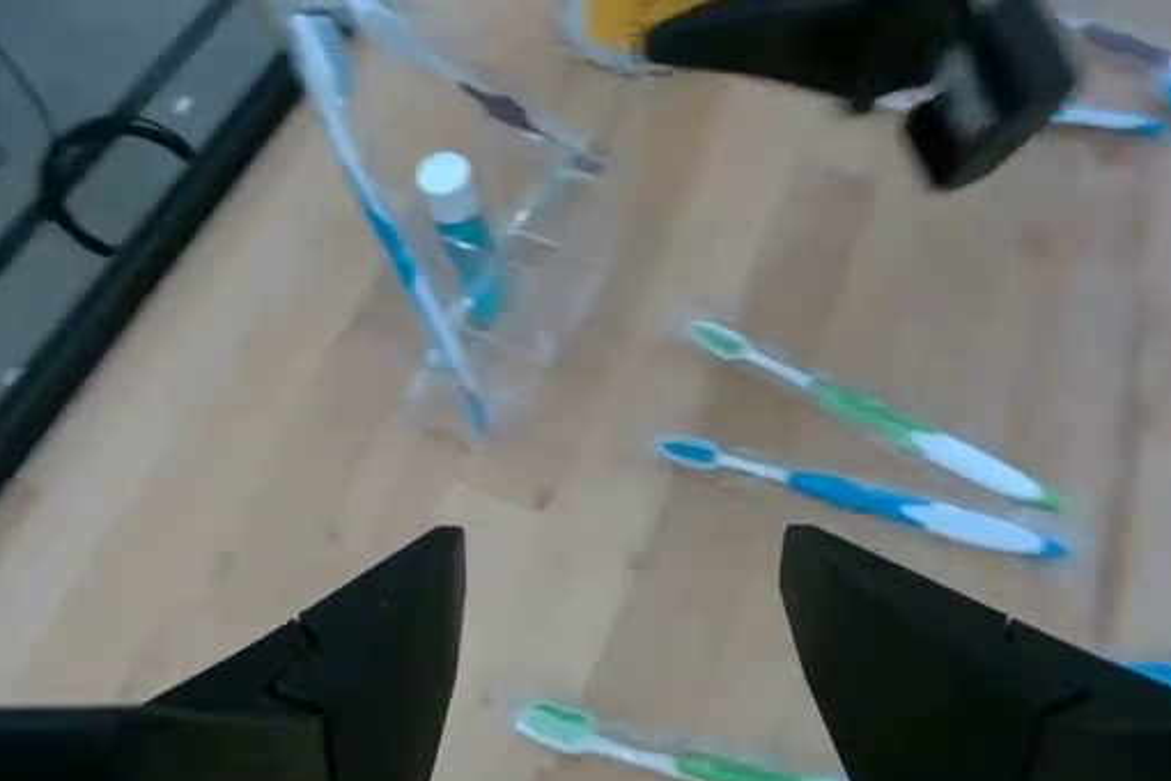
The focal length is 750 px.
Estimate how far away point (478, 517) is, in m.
0.343
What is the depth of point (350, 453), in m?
0.360
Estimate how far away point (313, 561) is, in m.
0.339
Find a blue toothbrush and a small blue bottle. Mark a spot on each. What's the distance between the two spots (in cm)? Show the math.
Blue toothbrush: at (940, 517), depth ≈ 32.3 cm
Small blue bottle: at (444, 171), depth ≈ 30.7 cm
Difference in the image plane ≈ 25.9 cm
Depth difference = 32.3 - 30.7 = 1.6 cm
Distance = √(difference in the image plane² + depth difference²) = √(25.9² + 1.6²) = 25.9 cm
